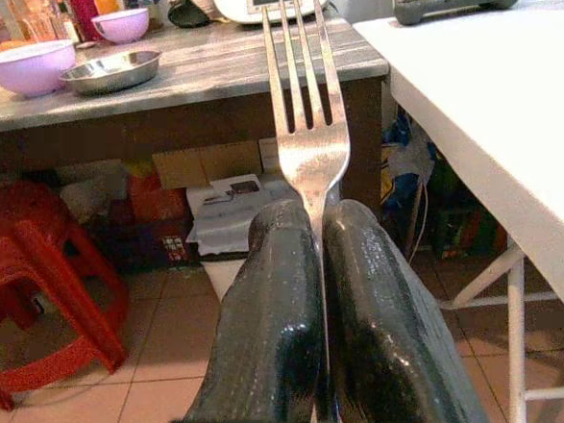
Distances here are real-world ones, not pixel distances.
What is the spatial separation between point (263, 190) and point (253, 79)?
62.7 centimetres

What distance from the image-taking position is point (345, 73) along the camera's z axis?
0.503 metres

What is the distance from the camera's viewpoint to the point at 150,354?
3.492 feet

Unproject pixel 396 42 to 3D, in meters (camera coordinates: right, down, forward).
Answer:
(0.179, -0.263, 0.598)

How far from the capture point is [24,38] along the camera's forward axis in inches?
41.08

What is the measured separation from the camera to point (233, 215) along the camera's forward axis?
105.7cm

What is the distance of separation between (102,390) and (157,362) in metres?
0.145

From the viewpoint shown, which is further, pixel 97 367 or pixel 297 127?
pixel 97 367

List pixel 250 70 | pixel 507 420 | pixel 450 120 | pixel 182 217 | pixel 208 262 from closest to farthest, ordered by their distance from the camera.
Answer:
pixel 450 120, pixel 250 70, pixel 507 420, pixel 208 262, pixel 182 217

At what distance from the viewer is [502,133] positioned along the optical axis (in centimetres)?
30.4

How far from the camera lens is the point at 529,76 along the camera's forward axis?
1.306ft

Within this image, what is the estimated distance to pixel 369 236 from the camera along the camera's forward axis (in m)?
0.075

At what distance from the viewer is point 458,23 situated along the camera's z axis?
64.4 cm

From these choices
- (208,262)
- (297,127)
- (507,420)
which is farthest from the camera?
(208,262)

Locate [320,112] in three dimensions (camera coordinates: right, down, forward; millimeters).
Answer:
(12, -31, 123)

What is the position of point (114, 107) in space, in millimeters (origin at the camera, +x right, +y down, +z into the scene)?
(-231, -144, 525)

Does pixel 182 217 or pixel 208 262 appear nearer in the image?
pixel 208 262

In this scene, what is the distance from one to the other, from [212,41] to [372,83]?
43.5cm

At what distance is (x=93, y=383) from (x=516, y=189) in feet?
3.607

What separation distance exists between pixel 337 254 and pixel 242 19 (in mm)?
859

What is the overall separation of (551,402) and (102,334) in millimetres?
1040

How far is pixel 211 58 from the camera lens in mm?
668

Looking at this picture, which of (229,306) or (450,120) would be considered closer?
(229,306)
